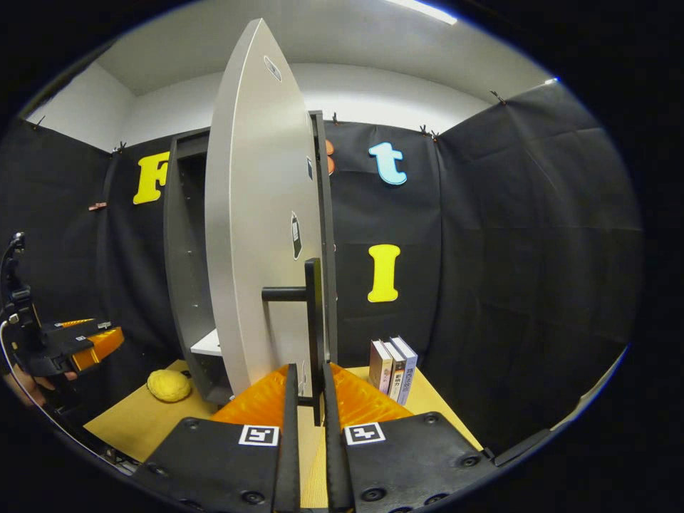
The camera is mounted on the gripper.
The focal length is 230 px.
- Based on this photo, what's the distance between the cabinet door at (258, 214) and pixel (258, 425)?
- About 12.9 centimeters, straight-line.
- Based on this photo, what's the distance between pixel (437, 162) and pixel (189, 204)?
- About 117.4 centimeters, straight-line.
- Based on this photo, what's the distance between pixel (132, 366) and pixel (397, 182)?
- About 165.0 centimeters, straight-line.
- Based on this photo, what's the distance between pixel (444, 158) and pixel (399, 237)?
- About 56.4 centimeters, straight-line.
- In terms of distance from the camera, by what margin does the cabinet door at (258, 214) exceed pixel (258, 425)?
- 7.1 centimeters, approximately.
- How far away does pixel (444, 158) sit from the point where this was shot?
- Maybe 102.8 centimeters.
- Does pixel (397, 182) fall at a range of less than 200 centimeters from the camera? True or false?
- True.
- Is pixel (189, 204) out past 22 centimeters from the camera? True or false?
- True.
